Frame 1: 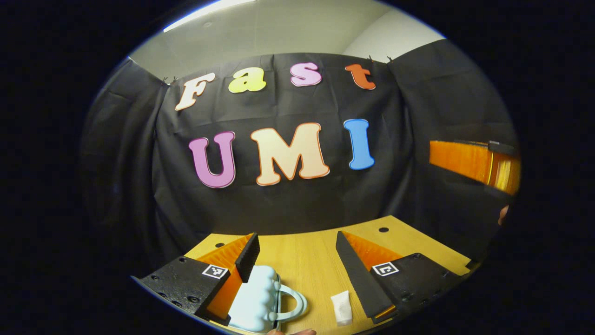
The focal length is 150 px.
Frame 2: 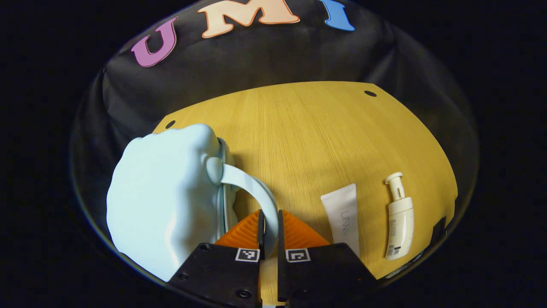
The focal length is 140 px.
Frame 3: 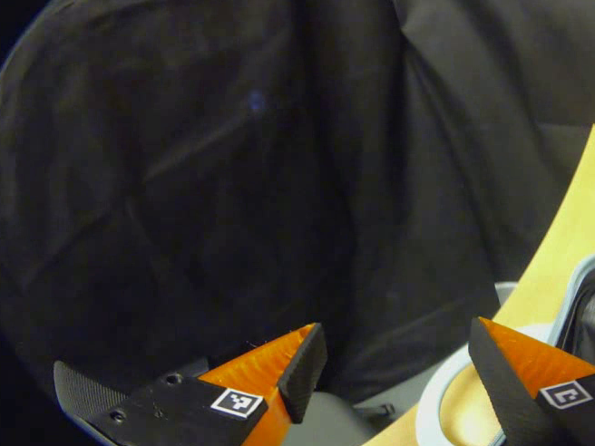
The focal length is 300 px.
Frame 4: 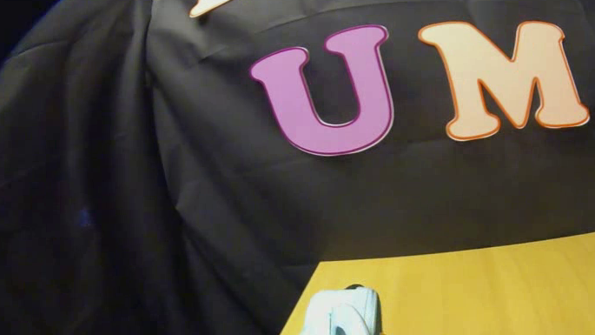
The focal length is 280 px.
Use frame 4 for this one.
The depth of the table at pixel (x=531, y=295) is 12.7 inches.
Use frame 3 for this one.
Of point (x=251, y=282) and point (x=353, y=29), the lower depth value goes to point (x=353, y=29).
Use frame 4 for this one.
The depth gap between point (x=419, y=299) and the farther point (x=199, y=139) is 11.6 inches.
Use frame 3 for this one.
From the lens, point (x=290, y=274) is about 26.0 inches away.
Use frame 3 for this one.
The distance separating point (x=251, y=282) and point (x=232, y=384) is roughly 22.4 inches.
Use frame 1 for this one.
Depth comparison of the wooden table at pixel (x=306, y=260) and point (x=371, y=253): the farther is the wooden table at pixel (x=306, y=260).
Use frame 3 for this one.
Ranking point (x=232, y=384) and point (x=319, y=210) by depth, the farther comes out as point (x=319, y=210).
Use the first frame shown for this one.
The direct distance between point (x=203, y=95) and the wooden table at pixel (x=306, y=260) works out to 42.6 inches.
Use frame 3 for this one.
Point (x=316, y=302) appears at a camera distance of 26.6 inches.
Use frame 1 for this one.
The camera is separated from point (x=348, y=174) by 27.0 inches.
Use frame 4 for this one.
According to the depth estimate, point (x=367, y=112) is 21.7 inches from the camera.
